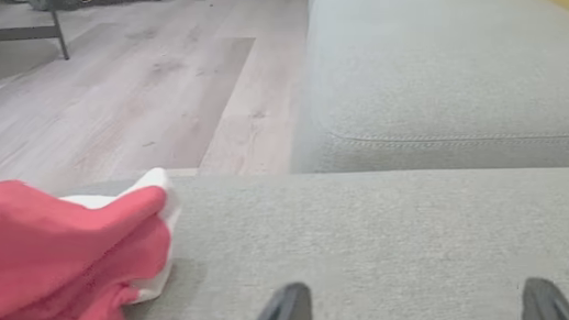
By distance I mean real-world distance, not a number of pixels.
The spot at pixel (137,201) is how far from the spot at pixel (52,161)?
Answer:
About 1.23m.
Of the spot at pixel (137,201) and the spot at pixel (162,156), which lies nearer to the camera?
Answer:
That would be the spot at pixel (137,201).
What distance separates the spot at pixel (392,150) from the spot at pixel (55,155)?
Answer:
1.09m
